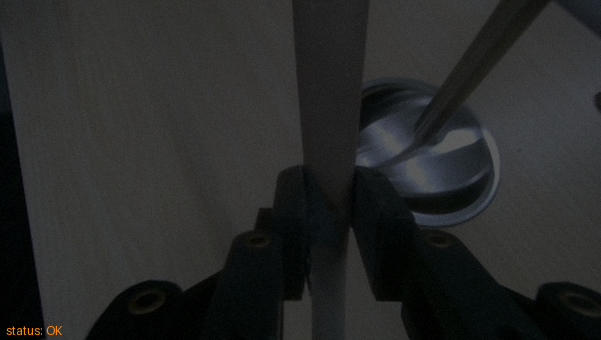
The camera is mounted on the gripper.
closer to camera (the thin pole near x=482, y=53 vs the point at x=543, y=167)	The thin pole near x=482, y=53
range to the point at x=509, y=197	25.3 centimetres
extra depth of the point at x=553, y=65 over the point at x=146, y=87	8.1 centimetres
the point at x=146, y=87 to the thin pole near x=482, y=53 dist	24.8 centimetres
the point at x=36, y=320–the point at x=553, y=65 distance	54.6 centimetres
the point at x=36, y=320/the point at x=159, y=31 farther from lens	The point at x=159, y=31
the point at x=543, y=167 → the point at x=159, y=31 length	37.3 centimetres
